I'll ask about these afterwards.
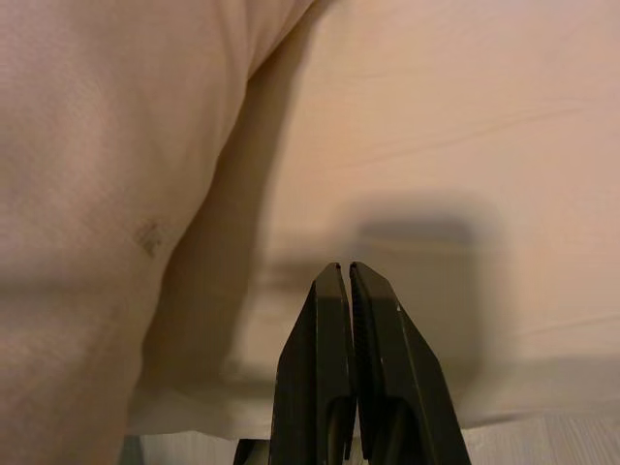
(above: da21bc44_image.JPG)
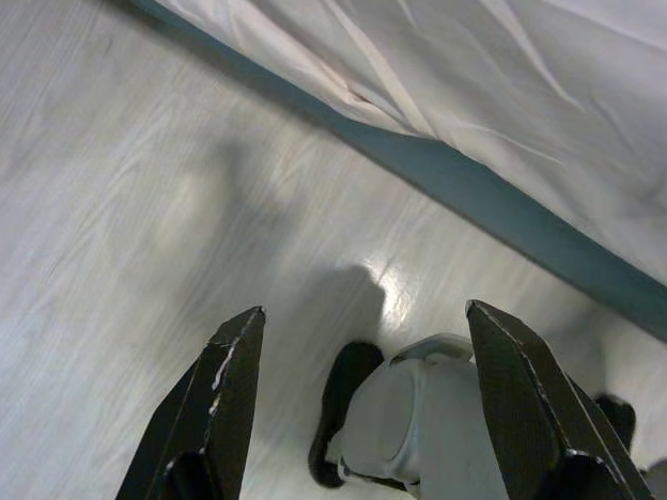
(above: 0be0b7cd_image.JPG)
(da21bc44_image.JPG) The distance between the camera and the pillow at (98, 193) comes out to 3.3 inches.
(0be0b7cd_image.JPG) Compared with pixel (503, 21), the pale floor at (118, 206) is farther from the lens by 14.0 inches.
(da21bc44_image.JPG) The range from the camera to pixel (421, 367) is 2.9 inches.
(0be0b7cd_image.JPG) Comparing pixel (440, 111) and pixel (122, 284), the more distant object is pixel (122, 284).
